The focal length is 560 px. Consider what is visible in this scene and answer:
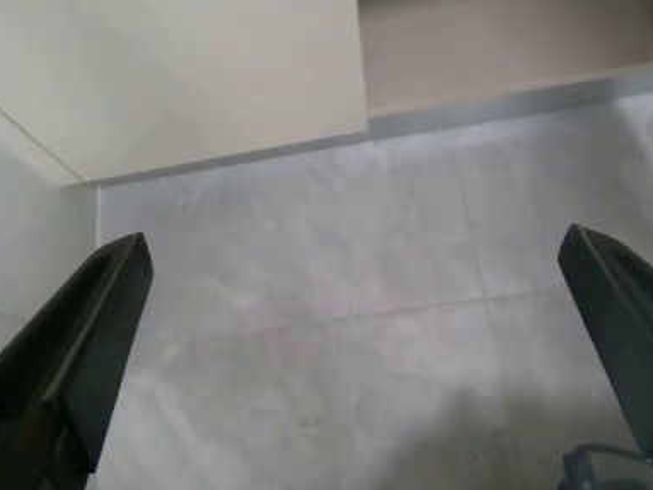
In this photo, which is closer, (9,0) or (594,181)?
(9,0)

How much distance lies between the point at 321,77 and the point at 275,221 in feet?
0.824

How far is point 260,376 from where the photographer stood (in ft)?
2.420

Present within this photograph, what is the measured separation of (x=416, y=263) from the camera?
30.09 inches

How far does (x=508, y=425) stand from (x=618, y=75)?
0.454 metres

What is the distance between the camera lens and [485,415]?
2.275 feet

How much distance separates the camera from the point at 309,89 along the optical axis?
0.632 metres

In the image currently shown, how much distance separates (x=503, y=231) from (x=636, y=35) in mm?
286

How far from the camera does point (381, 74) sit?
0.723m

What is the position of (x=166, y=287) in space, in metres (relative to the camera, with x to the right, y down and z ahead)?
(-0.229, 0.061, 0.789)

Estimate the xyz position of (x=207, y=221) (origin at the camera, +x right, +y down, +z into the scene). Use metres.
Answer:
(-0.176, -0.035, 0.818)

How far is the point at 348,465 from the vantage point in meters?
0.690

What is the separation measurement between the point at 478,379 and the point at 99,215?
593mm

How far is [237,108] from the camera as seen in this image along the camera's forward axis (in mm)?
646

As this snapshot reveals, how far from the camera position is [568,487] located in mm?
477

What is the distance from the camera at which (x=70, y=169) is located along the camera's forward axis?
2.349ft

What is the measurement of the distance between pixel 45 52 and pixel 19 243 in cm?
24.3

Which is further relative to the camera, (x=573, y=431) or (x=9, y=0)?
(x=573, y=431)

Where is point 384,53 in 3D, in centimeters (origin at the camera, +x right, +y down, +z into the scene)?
(7.4, -24.6, 73.1)

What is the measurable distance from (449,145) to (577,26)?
21.6cm
